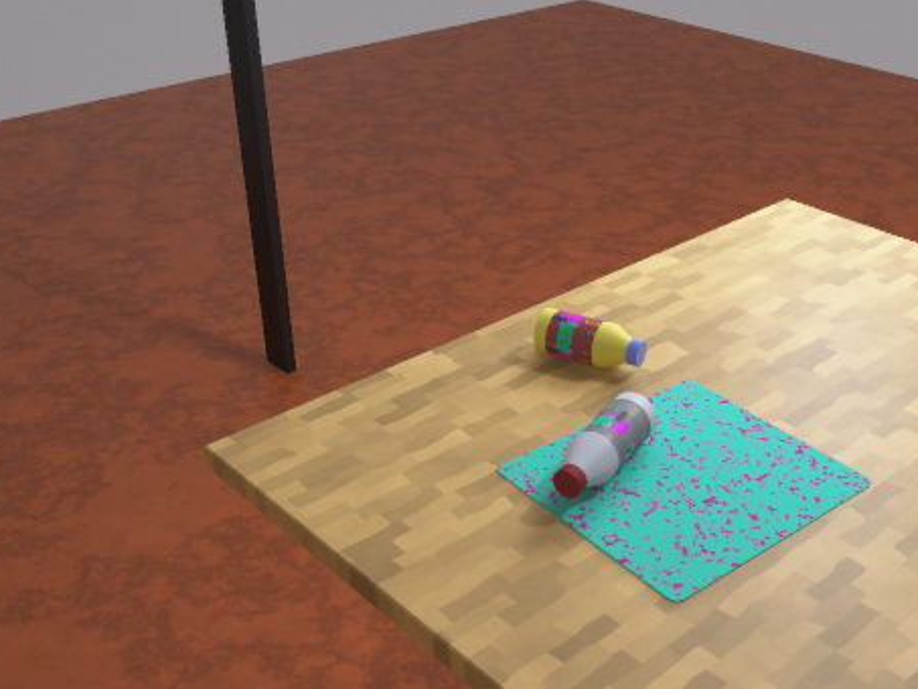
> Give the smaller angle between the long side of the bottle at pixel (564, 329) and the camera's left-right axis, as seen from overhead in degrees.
~31 deg
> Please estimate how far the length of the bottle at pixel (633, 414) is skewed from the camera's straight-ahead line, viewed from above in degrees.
~35 deg
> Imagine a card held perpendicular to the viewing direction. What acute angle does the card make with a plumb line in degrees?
~29 deg
